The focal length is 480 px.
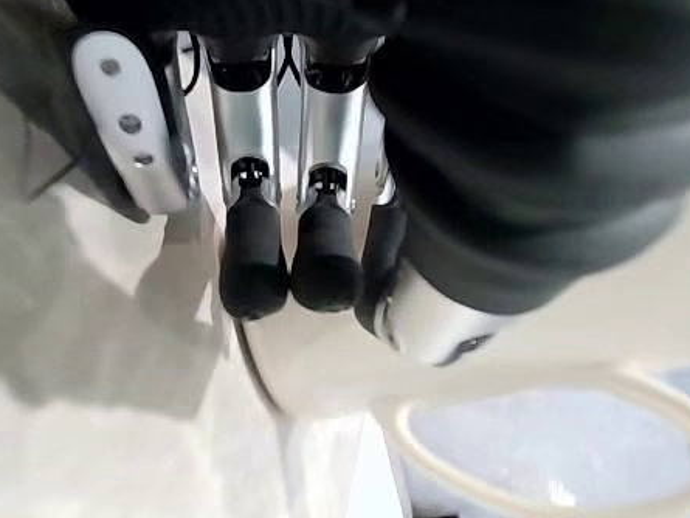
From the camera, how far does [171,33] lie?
0.287ft

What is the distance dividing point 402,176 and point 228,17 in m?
0.039

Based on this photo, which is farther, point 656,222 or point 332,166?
point 332,166

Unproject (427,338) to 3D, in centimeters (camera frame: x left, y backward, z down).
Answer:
(-1.8, -11.0, 1.8)

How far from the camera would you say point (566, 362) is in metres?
0.163

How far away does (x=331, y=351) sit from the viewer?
7.17 inches

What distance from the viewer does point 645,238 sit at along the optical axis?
0.236 feet

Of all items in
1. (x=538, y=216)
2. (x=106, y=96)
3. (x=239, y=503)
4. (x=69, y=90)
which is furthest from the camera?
(x=239, y=503)

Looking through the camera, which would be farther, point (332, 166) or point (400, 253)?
point (332, 166)

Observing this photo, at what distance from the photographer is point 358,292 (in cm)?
11.9

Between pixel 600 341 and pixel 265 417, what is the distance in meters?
0.125

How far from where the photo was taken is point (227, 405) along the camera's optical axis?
166mm

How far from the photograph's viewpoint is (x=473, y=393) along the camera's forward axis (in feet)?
0.588

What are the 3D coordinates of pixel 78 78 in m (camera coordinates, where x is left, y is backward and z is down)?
(0.051, -0.086, -0.034)

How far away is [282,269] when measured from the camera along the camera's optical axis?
0.125 metres

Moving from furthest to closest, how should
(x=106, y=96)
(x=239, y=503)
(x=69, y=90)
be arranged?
(x=239, y=503) → (x=69, y=90) → (x=106, y=96)

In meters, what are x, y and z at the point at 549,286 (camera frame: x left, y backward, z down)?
(-0.032, -0.080, 0.004)

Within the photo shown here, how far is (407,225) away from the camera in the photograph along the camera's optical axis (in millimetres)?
87

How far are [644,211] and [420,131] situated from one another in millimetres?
31

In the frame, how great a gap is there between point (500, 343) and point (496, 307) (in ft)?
0.267

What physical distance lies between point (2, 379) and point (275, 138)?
0.293 ft

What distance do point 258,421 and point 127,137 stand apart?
129 mm

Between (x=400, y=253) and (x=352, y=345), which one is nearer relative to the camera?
(x=400, y=253)
